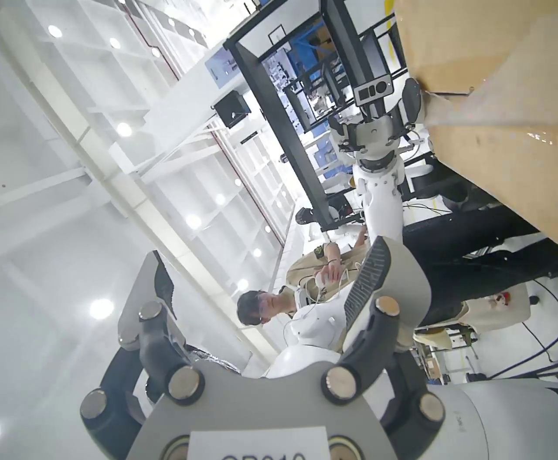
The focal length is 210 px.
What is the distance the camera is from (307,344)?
559 millimetres

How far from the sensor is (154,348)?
0.065 metres

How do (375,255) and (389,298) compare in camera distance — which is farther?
(375,255)

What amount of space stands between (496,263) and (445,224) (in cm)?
20.7

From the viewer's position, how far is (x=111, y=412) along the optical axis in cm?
5.7

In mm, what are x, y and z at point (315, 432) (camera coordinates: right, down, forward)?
(10, 48, 49)

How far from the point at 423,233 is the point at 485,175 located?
0.723 meters

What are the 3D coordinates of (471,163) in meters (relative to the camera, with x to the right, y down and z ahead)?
(0.230, -0.081, 0.226)

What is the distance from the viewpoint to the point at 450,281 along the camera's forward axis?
0.744 meters

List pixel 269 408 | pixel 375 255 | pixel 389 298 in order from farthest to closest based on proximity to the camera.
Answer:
pixel 375 255 → pixel 389 298 → pixel 269 408

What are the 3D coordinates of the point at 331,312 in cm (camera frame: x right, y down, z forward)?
(16.5, 22.9, 59.4)

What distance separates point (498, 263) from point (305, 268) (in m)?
0.727

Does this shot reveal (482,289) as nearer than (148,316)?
No

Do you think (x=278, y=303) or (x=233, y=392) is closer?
(x=233, y=392)

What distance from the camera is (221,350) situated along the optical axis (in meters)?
3.296

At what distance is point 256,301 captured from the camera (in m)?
1.054

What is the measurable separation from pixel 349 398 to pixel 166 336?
5.8cm

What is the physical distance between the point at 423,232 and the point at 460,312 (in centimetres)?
56.7

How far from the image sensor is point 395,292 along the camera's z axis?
0.078 meters

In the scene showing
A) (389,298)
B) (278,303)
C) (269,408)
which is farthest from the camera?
(278,303)

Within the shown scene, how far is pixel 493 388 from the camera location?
1.190 ft

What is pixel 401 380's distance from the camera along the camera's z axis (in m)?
0.070
